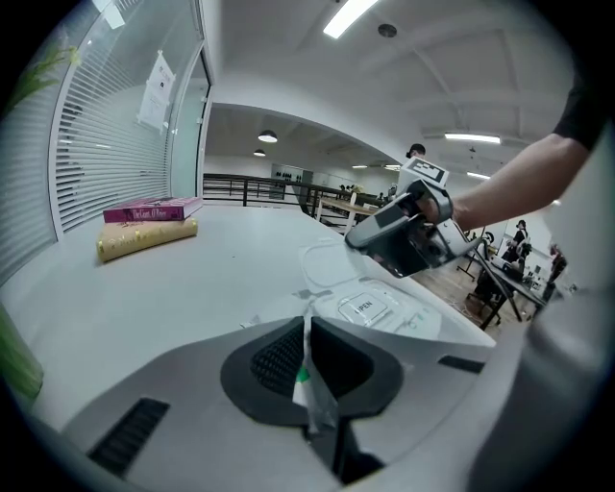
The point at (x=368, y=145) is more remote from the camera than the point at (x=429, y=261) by 256.8 centimeters.
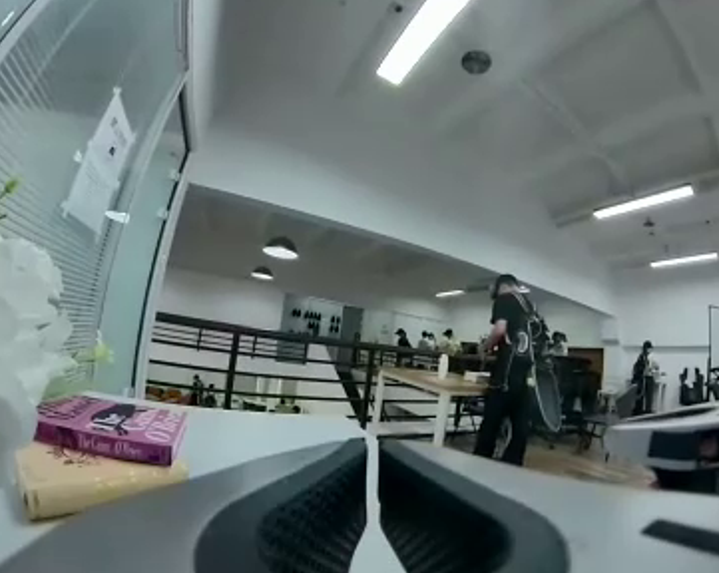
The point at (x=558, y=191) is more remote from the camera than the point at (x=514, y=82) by 151.4 centimeters.
